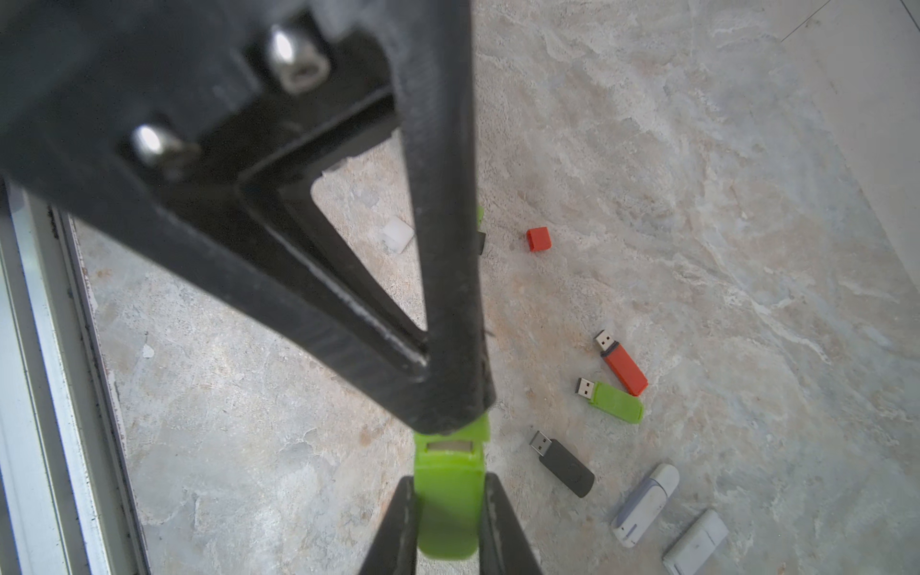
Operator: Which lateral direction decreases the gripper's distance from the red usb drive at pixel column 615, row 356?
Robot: right
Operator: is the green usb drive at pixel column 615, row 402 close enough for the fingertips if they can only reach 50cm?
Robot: yes
